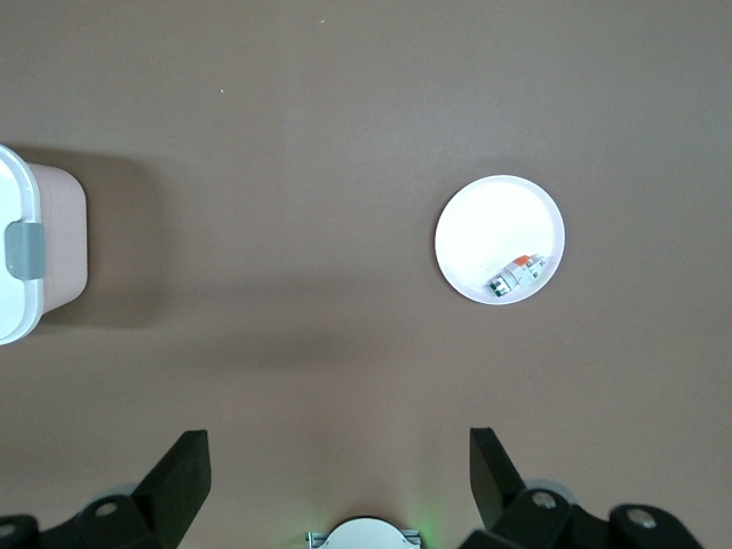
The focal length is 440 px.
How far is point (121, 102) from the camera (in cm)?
61.9
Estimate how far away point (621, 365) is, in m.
0.68
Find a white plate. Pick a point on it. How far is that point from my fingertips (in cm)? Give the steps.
Where the fingertips would meet: at (339, 437), depth ≈ 16.4 cm
White plate: at (501, 217), depth ≈ 63.5 cm
Ahead = object depth - fingertip depth = 63.5 - 16.4 = 47.1 cm
Right of the fingertips ≈ 20.2 cm
Down from the fingertips ≈ -14.4 cm
Straight-line distance = √(ahead² + right² + down²) = √(47.1² + 20.2² + (-14.4)²) = 53.2 cm
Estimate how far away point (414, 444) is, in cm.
70.1
